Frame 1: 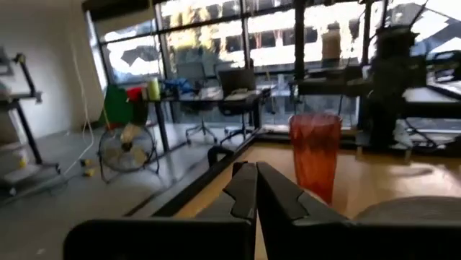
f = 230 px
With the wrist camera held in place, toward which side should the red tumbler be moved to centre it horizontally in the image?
Left.
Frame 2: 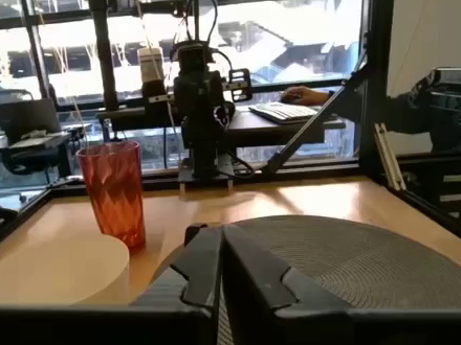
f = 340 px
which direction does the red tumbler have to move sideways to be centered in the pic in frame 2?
Right.
